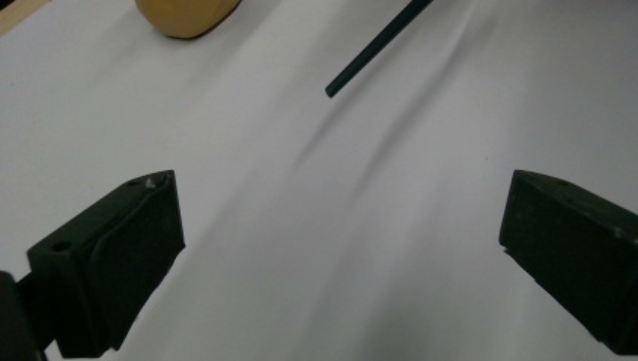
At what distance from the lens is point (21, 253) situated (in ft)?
0.584

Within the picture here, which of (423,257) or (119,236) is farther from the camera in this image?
(423,257)

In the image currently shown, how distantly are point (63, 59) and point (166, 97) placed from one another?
0.115 meters

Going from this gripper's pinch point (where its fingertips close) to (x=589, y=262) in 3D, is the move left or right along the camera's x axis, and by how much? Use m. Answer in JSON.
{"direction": "right", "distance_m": 0.048}

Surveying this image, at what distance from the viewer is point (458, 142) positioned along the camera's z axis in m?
0.176

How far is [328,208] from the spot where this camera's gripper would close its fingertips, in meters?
0.057

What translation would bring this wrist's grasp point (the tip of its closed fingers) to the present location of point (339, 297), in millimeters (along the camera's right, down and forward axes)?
(-1, 50, 34)

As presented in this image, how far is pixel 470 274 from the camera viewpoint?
0.469 feet

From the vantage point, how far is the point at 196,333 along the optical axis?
5.74 inches

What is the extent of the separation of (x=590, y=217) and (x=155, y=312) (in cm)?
16.8

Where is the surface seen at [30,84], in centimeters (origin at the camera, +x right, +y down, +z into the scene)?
(-22.4, -7.4, 25.2)

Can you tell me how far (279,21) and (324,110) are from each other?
99 millimetres

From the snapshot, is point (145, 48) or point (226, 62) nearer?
point (226, 62)

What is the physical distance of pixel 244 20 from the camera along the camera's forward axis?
25.5cm

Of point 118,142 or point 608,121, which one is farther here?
point 118,142

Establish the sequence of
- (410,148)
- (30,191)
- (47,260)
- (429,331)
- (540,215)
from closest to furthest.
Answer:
(47,260)
(540,215)
(429,331)
(410,148)
(30,191)

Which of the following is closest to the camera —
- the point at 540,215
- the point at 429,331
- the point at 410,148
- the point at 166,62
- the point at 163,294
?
the point at 540,215

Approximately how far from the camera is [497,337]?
0.130 meters

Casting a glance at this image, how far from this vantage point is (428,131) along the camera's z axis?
18.2 cm

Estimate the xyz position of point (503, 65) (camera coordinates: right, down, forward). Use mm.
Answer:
(113, -71, 199)

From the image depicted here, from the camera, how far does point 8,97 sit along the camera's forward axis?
0.813 ft

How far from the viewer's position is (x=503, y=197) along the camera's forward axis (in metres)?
0.158

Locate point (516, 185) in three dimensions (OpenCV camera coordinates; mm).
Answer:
(54, 1, 88)

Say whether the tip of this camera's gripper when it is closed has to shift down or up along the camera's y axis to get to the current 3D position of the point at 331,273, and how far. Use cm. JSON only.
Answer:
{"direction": "down", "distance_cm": 4.1}

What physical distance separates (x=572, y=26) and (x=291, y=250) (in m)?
0.226

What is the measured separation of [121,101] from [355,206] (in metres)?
0.183

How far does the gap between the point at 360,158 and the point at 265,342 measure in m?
0.102
